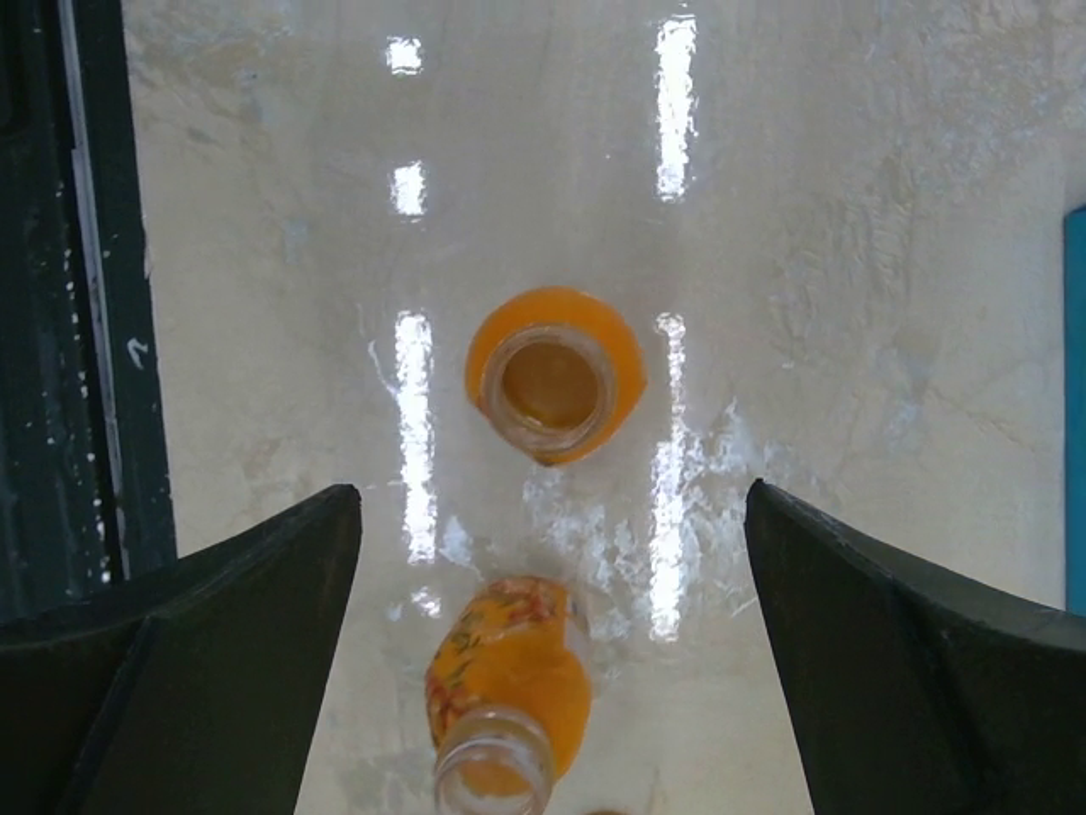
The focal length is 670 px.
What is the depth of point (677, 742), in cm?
32.9
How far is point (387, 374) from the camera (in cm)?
30.9
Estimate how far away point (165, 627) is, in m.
0.07
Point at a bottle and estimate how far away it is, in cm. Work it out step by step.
Position in the image: (506, 678)
Endpoints: (426, 695), (591, 695)
Apparent size = 591 - 426 = 165 px
True size ≈ 6.3 cm
Depth = focal length · true size / apparent size = 670 · 6.3 / 165 = 25.6 cm
